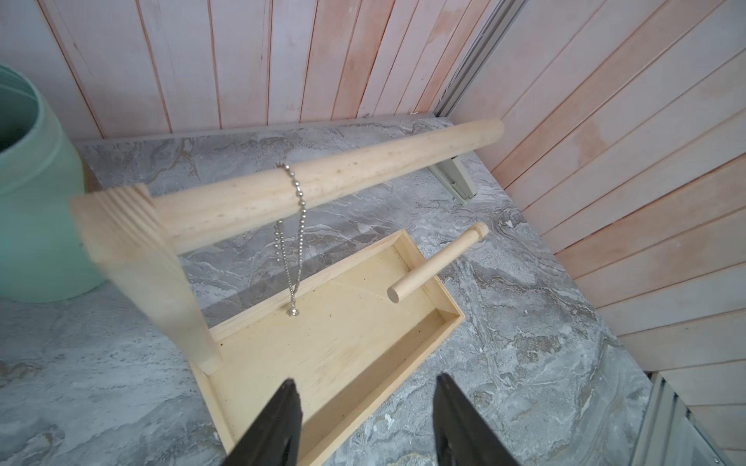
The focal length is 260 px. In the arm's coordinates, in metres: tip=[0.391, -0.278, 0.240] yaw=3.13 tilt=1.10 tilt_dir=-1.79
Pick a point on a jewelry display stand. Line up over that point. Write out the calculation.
Jewelry display stand: at (356, 342)
Spot straight below the gripper: (288, 411)
Offset right in the picture ≈ 0.071 m
Offset up in the picture ≈ 0.069 m
Picture right, in the arm's axes = (cos(yaw), sin(yaw)) = (cos(3.13), sin(3.13)) = (-1.000, 0.012)
Picture up, in the arm's axes = (-sin(yaw), cos(yaw)) = (-0.012, -1.000)
Move = offset right * picture right + offset up * picture up = 0.071 * (-1.000, 0.012) + 0.069 * (-0.012, -1.000) = (-0.072, -0.068) m
New position = tip + move = (0.391, -0.278) + (-0.072, -0.068) = (0.319, -0.346) m
Length of the move = sqrt((-0.072)^2 + (-0.068)^2) = 0.099 m
Lined up to begin with (within 0.02 m)? 0.099 >= 0.02, so no
